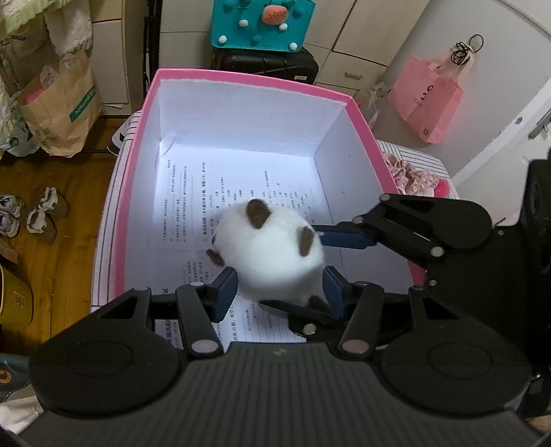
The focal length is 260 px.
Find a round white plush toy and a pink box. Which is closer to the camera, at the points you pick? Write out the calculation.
Round white plush toy: pixel (272, 254), depth ≈ 15.2 cm
Pink box: pixel (241, 77), depth ≈ 22.1 cm
Compare the depths: 15.2 < 22.1
Closer: round white plush toy
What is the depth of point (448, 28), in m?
0.69
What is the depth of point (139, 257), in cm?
16.4
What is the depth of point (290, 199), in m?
0.30
